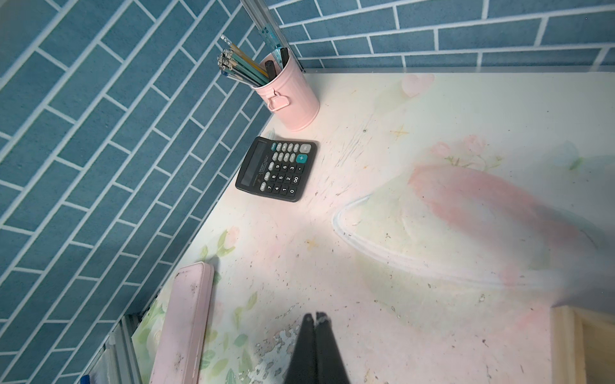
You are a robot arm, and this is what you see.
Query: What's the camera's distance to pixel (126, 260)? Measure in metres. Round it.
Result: ~0.49 m
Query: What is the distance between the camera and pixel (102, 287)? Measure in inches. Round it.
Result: ~18 in
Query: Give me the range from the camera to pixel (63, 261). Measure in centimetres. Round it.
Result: ~41 cm
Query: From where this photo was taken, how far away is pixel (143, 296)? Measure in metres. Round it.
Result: ~0.54 m
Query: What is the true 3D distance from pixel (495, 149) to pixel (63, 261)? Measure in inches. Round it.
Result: ~29 in
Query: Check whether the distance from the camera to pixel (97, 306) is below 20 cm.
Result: no
